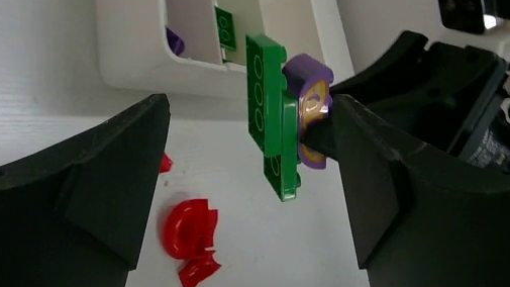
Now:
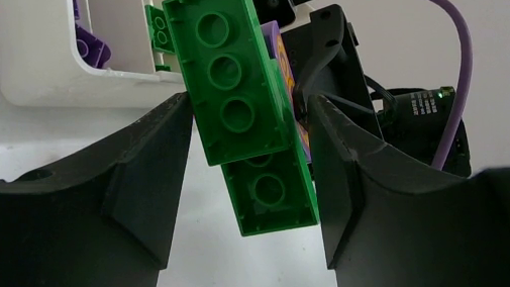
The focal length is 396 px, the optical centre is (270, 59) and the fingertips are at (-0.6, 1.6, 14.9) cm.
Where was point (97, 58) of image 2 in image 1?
[175, 49]
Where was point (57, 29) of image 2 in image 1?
[150, 25]
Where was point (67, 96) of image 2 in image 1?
[153, 80]
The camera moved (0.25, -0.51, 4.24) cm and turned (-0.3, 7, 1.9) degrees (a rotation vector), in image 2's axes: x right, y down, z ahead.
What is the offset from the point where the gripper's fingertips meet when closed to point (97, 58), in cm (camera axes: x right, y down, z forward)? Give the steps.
Match in image 1: (175, 49)
Lens distortion: small
Without the rotation = (175, 49) rotated by (0.3, -7, -1.9) degrees = (122, 51)
Parallax in x = 122 - 97 = 25 px
Pixels from centre = 122 - 270 = -148 px
Depth = (focal length * move right - pixels from centre * move ahead) / parallax = (396 * 0.25 - (-148) * 4.24) / 25 = (99 - (-627.52)) / 25 = 726.52 / 25 = 29.1 cm
Right of the camera = (x - centre x) * depth / focal length = (97 - 270) * 29.1 / 396 = -12.7 cm
Down from the camera = (y - centre y) * depth / focal length = (58 - 59) * 29.1 / 396 = -0.1 cm
Offset = (right, down, depth) - fingertips = (-12.7, -0.1, 29.1) - (-0.6, 1.6, 14.9) = (-12.1, -1.7, 14.2) cm
Would closing now pinch that exact spot? no
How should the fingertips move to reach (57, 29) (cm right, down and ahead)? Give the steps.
Match in image 1: (150, 25)
Lens distortion: small
Without the rotation = (150, 25) rotated by (0.3, -7, -1.9) degrees = (94, 26)
Parallax in x = 94 - 57 = 37 px
Pixels from centre = 94 - 270 = -176 px
Depth = (focal length * move right - pixels from centre * move ahead) / parallax = (396 * 0.25 - (-176) * 4.24) / 37 = (99 - (-746.24)) / 37 = 845.24 / 37 = 22.8 cm
Right of the camera = (x - centre x) * depth / focal length = (57 - 270) * 22.8 / 396 = -12.3 cm
Down from the camera = (y - centre y) * depth / focal length = (29 - 59) * 22.8 / 396 = -1.7 cm
Offset = (right, down, depth) - fingertips = (-12.3, -1.7, 22.8) - (-0.6, 1.6, 14.9) = (-11.7, -3.3, 7.9) cm
Would closing now pinch that exact spot? no
